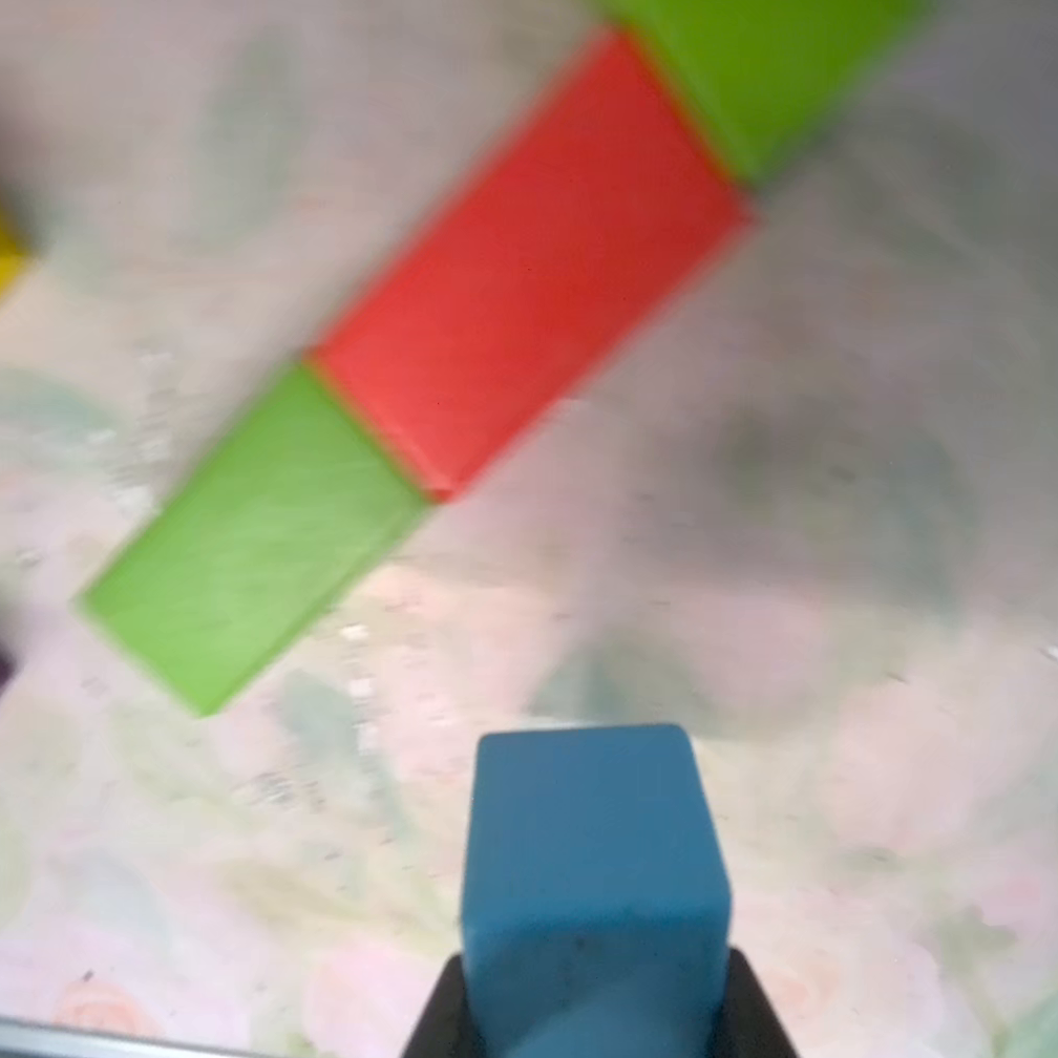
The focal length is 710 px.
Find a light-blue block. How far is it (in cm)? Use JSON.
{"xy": [594, 865], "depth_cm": 7.9}
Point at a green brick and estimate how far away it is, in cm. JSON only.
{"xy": [293, 507], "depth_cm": 11.5}
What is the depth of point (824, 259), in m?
0.123
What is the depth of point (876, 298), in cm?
12.5
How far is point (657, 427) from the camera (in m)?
0.135
